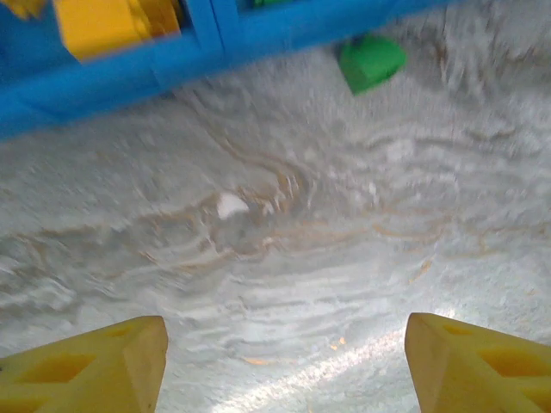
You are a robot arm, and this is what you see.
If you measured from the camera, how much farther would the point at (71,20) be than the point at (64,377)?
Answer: Around 10.8 cm
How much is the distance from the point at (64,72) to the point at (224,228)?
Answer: Around 13.2 cm
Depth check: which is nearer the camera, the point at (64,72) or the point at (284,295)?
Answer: The point at (64,72)
